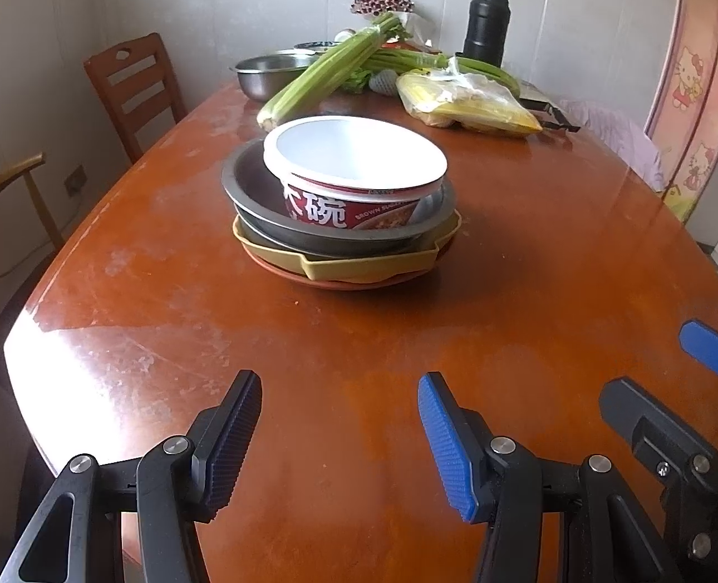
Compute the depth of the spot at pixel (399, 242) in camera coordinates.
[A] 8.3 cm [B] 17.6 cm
B
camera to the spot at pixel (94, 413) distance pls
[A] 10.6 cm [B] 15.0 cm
B
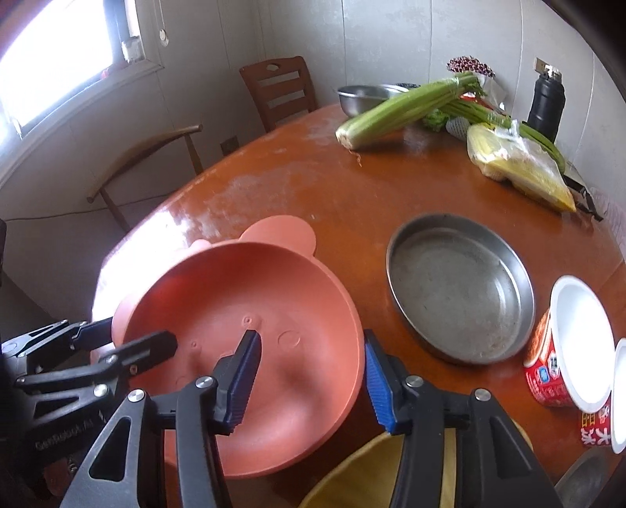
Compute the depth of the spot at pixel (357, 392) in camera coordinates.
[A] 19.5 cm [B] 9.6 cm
B
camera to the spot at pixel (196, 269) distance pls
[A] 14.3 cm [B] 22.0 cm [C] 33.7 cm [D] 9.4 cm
A
